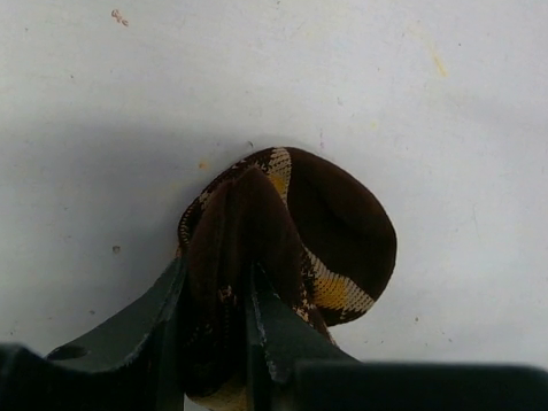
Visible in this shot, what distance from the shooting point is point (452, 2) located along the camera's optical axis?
9.34 inches

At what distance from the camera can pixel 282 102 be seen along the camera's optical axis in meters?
0.184

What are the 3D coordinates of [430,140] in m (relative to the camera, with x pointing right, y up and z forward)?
(0.081, 0.034, 0.242)

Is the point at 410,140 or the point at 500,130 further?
the point at 500,130

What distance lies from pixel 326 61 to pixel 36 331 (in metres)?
0.153

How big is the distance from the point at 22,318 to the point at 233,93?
107 millimetres

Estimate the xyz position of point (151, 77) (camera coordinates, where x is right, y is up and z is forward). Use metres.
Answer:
(-0.042, 0.043, 0.151)

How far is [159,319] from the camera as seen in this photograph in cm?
9.1

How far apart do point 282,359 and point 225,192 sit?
66 mm

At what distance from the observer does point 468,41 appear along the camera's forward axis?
249 millimetres

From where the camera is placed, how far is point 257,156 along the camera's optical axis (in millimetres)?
167

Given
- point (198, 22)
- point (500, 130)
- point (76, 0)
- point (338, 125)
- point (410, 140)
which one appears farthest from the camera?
point (500, 130)

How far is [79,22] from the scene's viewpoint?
135 millimetres

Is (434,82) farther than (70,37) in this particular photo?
Yes

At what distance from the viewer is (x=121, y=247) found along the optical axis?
0.152 metres

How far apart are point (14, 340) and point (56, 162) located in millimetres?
58

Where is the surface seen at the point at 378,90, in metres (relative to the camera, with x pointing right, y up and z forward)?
(0.048, 0.054, 0.215)

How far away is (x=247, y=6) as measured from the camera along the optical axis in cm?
16.9

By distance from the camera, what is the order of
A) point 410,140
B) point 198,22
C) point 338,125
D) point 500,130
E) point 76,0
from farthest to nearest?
point 500,130 → point 410,140 → point 338,125 → point 198,22 → point 76,0

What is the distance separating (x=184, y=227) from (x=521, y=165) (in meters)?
0.238

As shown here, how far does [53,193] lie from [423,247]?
0.192m

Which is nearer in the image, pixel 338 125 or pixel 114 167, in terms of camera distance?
pixel 114 167

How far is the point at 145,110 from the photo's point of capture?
151 millimetres
